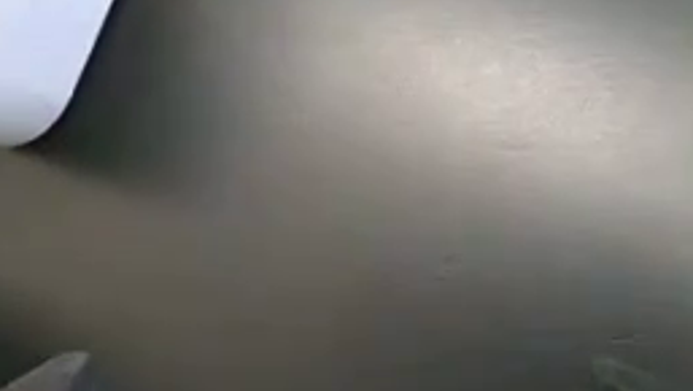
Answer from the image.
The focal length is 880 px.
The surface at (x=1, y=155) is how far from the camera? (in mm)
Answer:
The camera is 254 millimetres from the surface at (x=1, y=155).
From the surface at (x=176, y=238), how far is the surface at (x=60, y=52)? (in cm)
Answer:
About 5.8 centimetres, straight-line.
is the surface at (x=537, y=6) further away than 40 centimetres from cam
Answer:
No.
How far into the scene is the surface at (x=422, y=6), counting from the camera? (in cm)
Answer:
I'd estimate 21.9 centimetres.
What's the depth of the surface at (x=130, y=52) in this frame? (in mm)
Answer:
Roughly 243 millimetres from the viewpoint.
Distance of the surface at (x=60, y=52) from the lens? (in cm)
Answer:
I'd say 22.6 centimetres.
